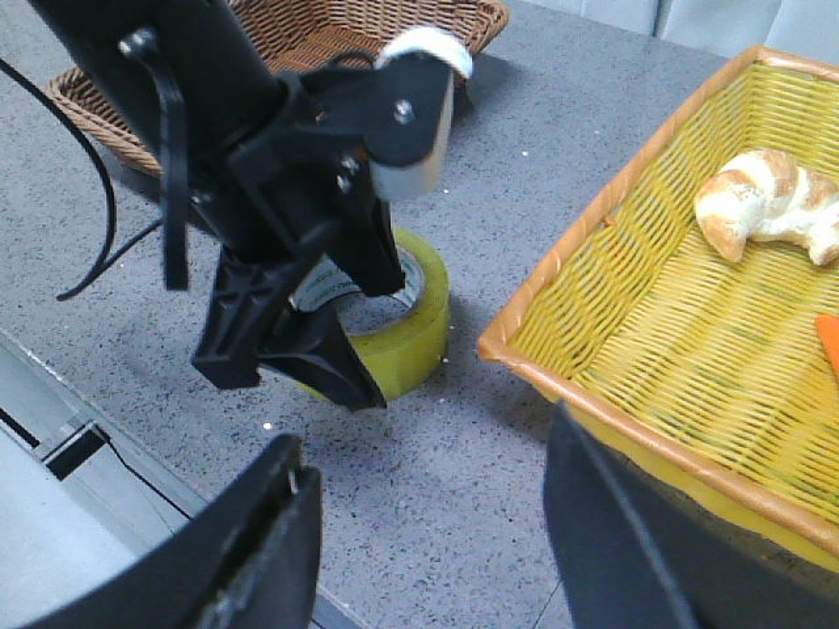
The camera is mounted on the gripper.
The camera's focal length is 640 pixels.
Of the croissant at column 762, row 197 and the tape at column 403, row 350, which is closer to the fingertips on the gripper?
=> The tape
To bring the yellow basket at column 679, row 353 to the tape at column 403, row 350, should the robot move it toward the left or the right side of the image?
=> Left
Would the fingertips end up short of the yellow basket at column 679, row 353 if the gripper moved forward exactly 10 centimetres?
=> Yes
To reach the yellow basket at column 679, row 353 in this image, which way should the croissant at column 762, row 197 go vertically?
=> Down
